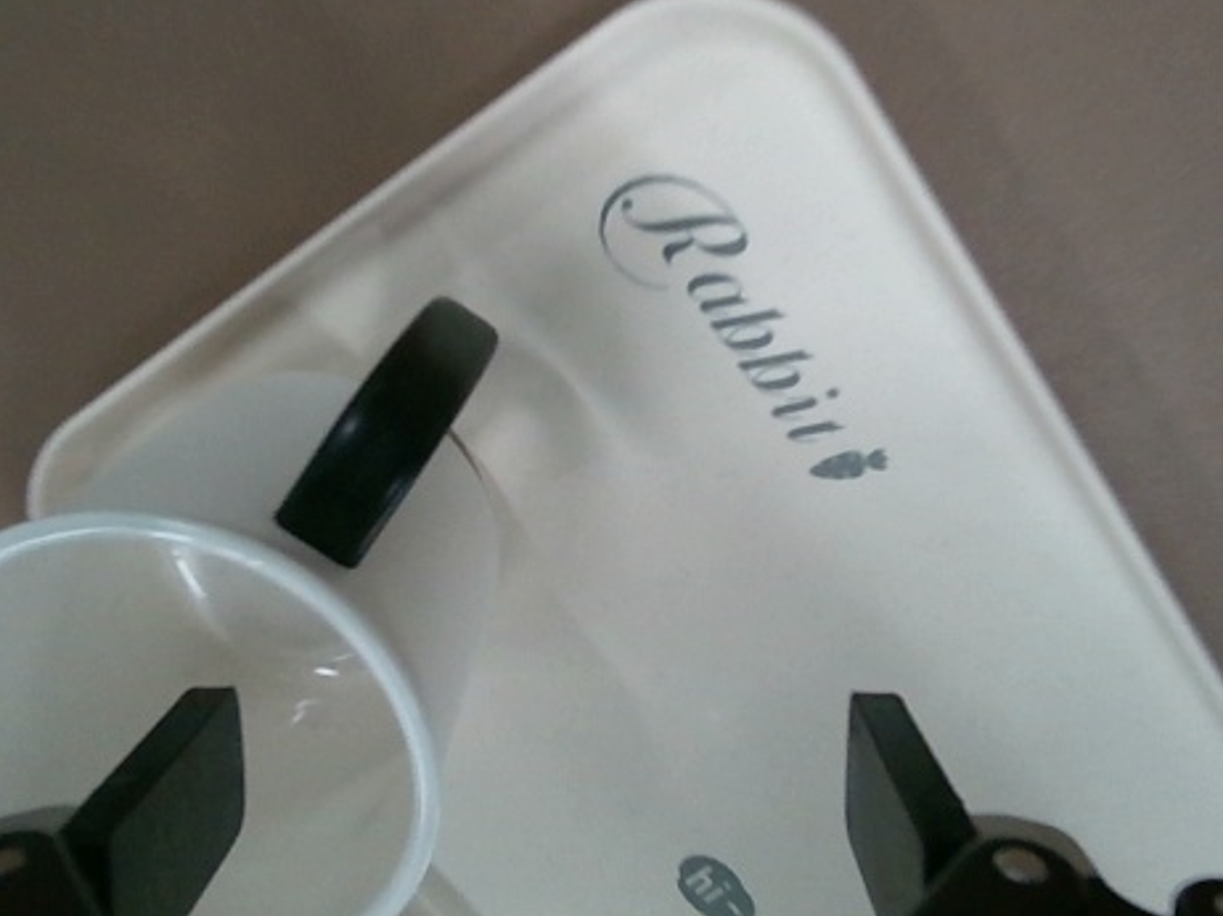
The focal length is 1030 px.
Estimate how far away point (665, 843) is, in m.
0.275
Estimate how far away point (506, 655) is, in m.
0.259
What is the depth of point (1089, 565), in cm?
24.1
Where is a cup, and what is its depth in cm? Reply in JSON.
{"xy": [56, 639], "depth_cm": 19.9}
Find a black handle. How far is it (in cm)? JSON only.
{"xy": [379, 443], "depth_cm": 16.4}
